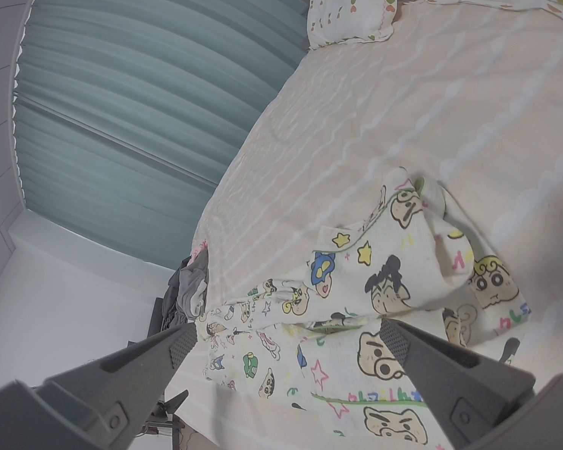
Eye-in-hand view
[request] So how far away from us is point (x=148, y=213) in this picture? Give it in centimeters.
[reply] 185.9 centimeters
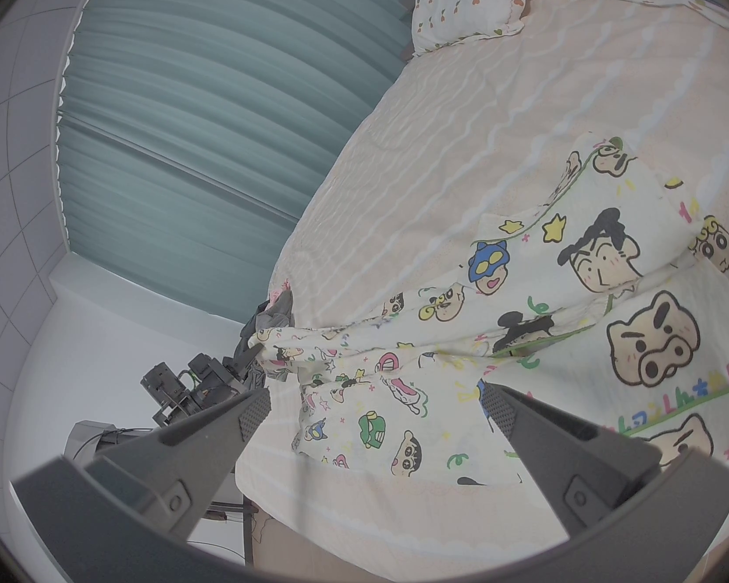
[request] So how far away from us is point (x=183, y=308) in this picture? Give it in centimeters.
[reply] 218.8 centimeters
